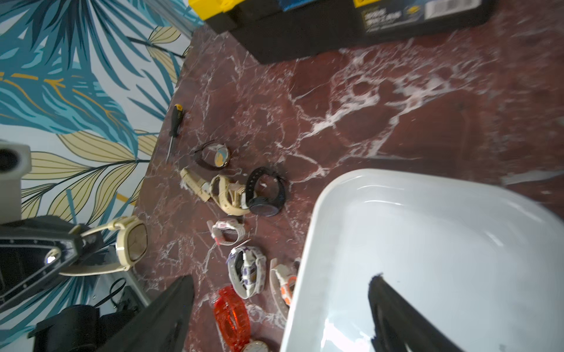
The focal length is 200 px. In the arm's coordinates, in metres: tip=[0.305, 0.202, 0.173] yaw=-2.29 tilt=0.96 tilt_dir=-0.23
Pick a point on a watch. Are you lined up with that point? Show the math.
Watch: pixel (131, 244)
Spot straight below the gripper: (357, 265)
Error right in the picture ~ -0.145 m
Error up in the picture ~ 0.018 m
Picture right, in the arm's axes = (cos(yaw), sin(yaw)) = (cos(-2.29), sin(-2.29)) = (-0.659, -0.752)
Picture up, in the arm's axes = (-sin(yaw), cos(yaw)) = (0.752, -0.659)
Move = error right * picture right + error up * picture up = -0.145 * (-0.659, -0.752) + 0.018 * (0.752, -0.659) = (0.109, 0.097) m
Goal = tip + move = (0.305, 0.202) + (0.109, 0.097) = (0.414, 0.299) m
Distance to move = sqrt(0.109**2 + 0.097**2) = 0.146 m
Lined up (within 0.02 m)? 0.146 >= 0.02, so no
